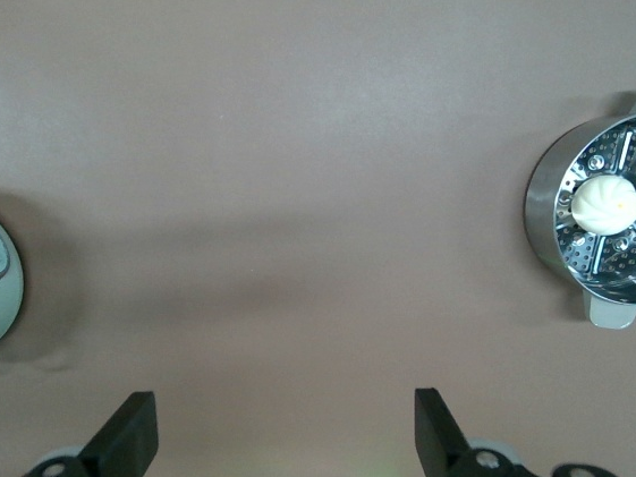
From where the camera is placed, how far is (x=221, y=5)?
21.46 inches

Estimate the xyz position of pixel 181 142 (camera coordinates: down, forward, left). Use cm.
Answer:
(-12.8, 58.1, 18.1)

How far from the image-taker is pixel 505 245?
1.981ft

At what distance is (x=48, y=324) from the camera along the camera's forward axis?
2.091 feet

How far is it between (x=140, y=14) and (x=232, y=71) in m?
0.136

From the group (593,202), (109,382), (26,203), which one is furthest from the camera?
(109,382)

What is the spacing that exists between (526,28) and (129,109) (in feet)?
1.704

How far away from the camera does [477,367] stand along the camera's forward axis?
0.643m

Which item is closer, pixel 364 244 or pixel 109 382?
pixel 364 244

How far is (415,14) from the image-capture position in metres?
0.544

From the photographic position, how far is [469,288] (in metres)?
0.618

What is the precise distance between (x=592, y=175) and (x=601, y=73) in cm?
13.0

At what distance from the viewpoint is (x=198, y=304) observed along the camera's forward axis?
24.73 inches

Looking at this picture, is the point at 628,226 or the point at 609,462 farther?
the point at 609,462

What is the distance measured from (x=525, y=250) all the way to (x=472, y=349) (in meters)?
0.160

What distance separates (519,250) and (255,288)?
0.372 metres

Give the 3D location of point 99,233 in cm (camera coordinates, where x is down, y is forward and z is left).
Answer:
(-0.6, 60.9, 30.5)

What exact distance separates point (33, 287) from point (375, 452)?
0.564 m

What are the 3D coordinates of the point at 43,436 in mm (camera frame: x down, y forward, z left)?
(308, 675, 426)

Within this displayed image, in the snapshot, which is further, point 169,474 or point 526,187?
point 169,474

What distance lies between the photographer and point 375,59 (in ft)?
1.824

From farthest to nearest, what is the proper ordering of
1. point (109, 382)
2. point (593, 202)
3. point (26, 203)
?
point (109, 382) → point (26, 203) → point (593, 202)

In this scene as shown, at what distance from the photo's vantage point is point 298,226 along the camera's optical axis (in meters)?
0.603
